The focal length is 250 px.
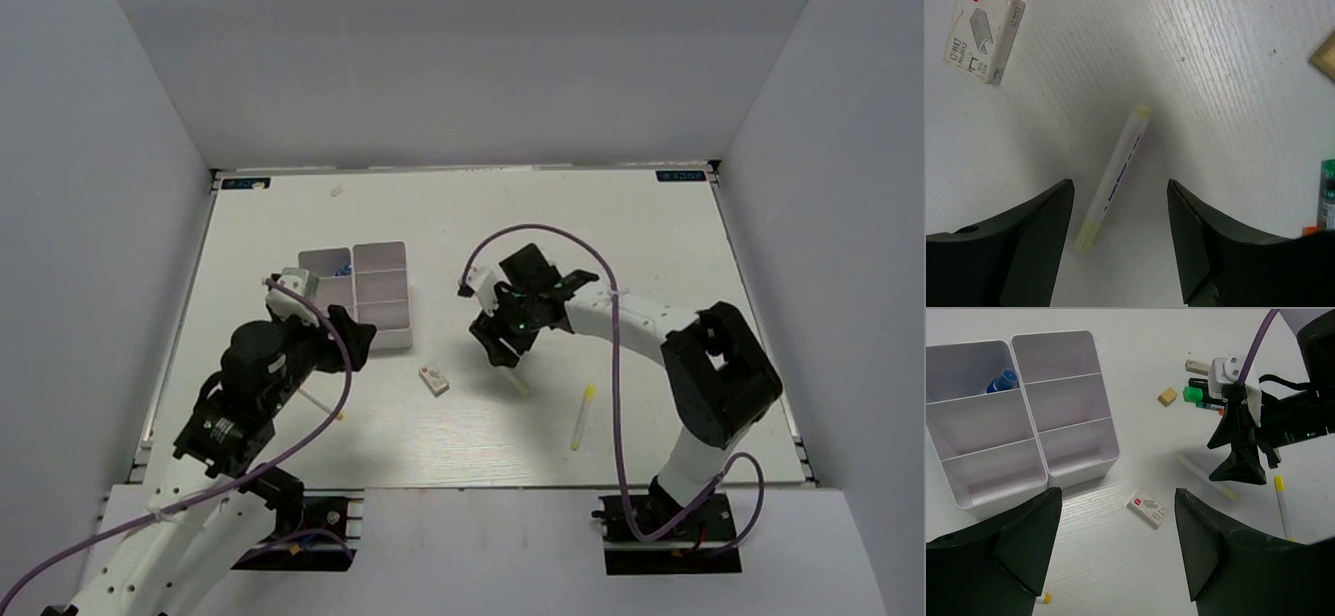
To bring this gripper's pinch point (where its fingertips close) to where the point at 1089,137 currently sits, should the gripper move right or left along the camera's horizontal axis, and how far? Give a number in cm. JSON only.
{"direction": "left", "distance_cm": 2.2}

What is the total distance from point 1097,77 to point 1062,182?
72 mm

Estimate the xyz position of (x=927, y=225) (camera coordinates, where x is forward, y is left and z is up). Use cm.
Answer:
(21.6, 17.7, -5.9)

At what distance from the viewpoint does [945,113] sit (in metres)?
0.180

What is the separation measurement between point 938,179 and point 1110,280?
164 millimetres

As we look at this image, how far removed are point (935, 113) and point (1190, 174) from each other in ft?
0.624

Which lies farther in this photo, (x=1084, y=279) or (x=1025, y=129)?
(x=1084, y=279)

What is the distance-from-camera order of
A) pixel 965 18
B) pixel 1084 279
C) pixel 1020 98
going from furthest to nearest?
pixel 1084 279
pixel 1020 98
pixel 965 18

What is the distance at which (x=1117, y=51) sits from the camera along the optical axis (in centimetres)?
15.6

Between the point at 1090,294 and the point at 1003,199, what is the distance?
114 millimetres

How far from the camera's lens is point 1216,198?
0.595 feet

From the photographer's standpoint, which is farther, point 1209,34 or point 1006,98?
point 1006,98

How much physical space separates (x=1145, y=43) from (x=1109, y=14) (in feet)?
0.090

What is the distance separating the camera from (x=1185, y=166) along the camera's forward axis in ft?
0.577

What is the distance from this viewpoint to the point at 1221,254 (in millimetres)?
65

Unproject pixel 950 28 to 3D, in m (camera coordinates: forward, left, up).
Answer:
(0.145, 0.106, 0.076)

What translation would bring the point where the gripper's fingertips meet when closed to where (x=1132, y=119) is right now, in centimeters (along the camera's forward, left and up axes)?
(1.9, -0.7, 4.2)

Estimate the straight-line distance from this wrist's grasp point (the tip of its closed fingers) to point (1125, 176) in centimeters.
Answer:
3.3

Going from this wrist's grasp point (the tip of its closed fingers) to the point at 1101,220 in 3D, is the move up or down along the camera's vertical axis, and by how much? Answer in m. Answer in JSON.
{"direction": "down", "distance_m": 0.033}

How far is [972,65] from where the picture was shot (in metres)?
0.151

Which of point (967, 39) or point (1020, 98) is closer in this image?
point (967, 39)

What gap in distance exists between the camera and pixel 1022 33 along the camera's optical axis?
6.20 inches

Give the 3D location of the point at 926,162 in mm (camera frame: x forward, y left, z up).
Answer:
(195, 161, -4)

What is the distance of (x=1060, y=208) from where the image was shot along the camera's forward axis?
4.80 inches

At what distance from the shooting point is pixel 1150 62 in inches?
6.14

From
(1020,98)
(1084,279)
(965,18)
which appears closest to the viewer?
(965,18)

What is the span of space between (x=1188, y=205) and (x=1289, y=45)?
0.118 metres
